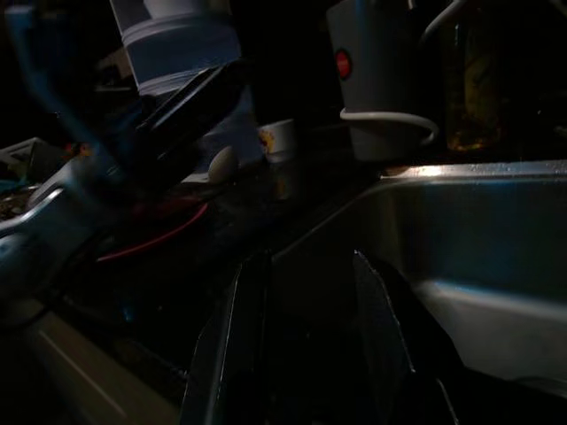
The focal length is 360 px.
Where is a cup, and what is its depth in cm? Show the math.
Location: (281, 137)
Opposite edges: (262, 145), (296, 138)
Size in the image = sqrt((296 - 262)**2 + (145 - 138)**2) = 35 px
Actual size ~ 7.4 cm
Distance = focal length * actual size / size in the image = 360 * 7.4 / 35 = 76.1 cm
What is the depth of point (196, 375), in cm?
6.6
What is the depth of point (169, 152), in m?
0.250
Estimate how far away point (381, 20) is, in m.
0.480
